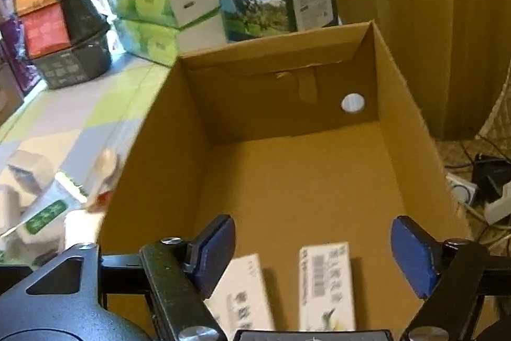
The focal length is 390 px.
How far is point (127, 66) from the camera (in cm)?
70.4
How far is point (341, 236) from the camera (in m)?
0.35
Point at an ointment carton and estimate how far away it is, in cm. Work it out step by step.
Location: (325, 285)
Opposite edges: (298, 287), (352, 286)
Apparent size = √((352 − 298)² + (287 − 286)²) = 54 px
Physical size ≈ 4.1 cm
Distance = focal length × physical size ÷ apparent size = 390 × 4.1 ÷ 54 = 29.6 cm
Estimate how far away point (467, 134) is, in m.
0.98
